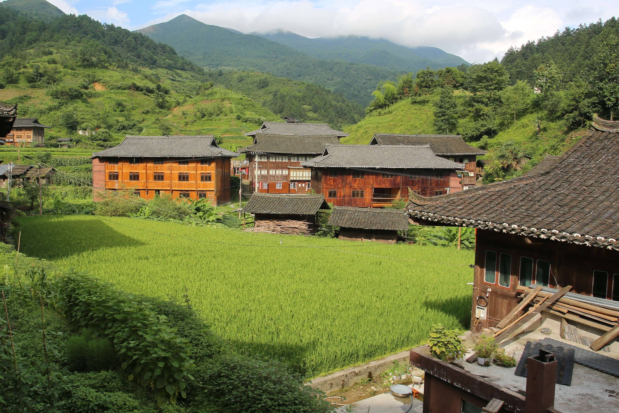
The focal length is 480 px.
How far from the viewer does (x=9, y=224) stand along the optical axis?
70.1ft

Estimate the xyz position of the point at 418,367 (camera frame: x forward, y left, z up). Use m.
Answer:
(9.52, -2.05, -3.08)

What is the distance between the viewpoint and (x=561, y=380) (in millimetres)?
7229

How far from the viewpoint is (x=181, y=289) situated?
1464cm

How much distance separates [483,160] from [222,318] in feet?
138

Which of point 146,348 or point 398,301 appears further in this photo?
point 398,301

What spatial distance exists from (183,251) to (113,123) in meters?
53.5

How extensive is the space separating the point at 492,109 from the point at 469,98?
541cm

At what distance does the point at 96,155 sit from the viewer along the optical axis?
3792 centimetres

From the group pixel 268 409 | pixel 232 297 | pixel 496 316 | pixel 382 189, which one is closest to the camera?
pixel 268 409

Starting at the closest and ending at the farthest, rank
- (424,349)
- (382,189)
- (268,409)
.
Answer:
(268,409)
(424,349)
(382,189)

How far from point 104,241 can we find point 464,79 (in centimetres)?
6487

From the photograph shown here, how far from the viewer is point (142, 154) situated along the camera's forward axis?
37535 millimetres

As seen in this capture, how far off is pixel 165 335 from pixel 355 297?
402 inches

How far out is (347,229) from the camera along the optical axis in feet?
102

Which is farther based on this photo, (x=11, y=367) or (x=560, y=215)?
(x=560, y=215)

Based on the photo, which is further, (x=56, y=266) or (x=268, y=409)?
(x=56, y=266)

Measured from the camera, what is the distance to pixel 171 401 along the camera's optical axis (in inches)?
248

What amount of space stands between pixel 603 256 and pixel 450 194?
4028 mm

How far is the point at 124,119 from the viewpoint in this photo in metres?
70.8

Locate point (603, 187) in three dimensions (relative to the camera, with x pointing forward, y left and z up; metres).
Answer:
(9.90, -5.60, 0.37)

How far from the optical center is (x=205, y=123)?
2960 inches

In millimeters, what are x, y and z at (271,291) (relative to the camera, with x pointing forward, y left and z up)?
(15804, 1311, -2793)
